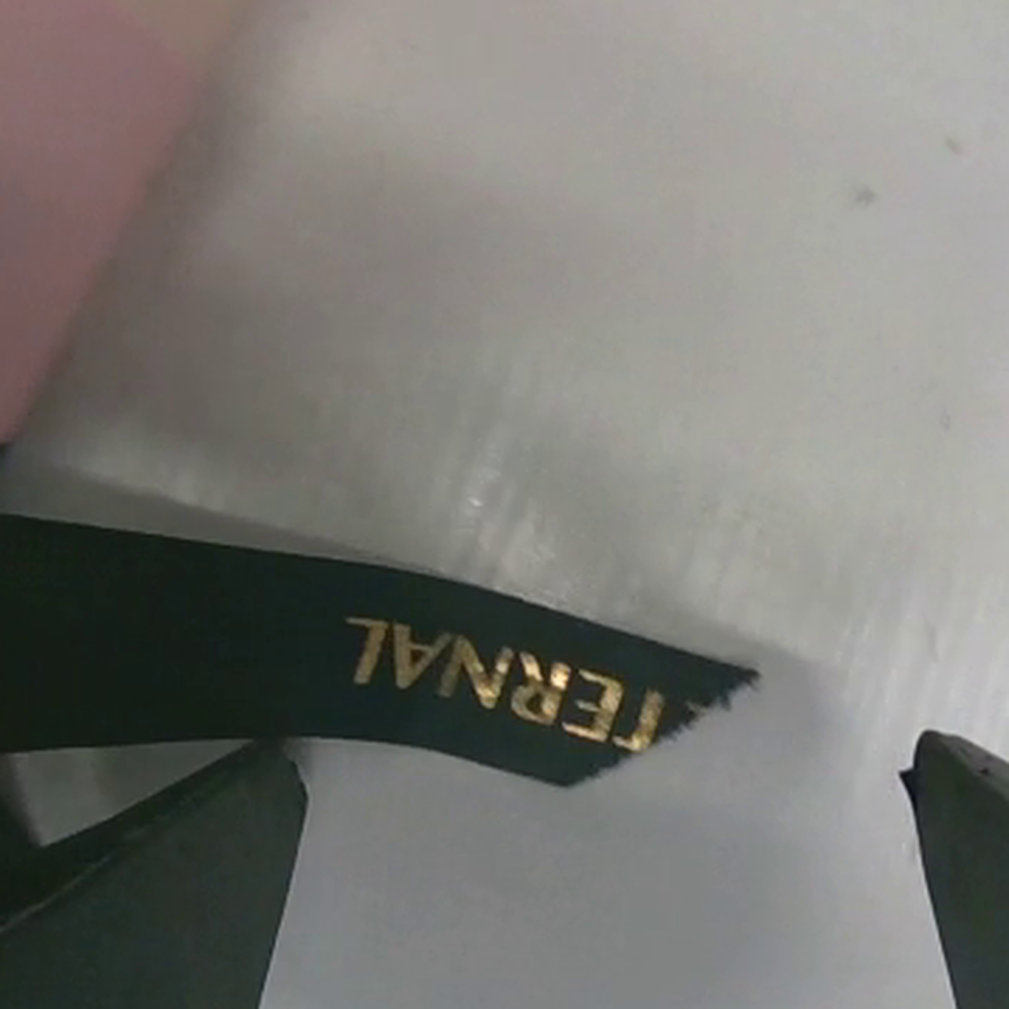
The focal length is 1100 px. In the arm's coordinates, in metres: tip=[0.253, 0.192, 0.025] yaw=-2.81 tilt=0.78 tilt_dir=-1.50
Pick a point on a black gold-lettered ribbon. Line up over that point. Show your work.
Black gold-lettered ribbon: pixel (167, 639)
Where the gripper would land: (584, 740)
Gap right in the picture ≈ -0.055 m
Gap up in the picture ≈ 0.019 m
Picture right, in the arm's axes = (cos(yaw), sin(yaw)) = (cos(-2.81), sin(-2.81)) = (-0.946, -0.326)
Picture up, in the arm's axes = (-sin(yaw), cos(yaw)) = (0.326, -0.946)
Move = gap right × picture right + gap up × picture up = -0.055 × (-0.946, -0.326) + 0.019 × (0.326, -0.946) = (0.058, 0.000) m
Target = tip + move = (0.253, 0.192) + (0.058, 0.000) = (0.311, 0.192) m
Length of the move = √(0.058² + 0.000²) = 0.058 m
Lined up before the move (within 0.02 m)? 0.058 ≥ 0.02, so no
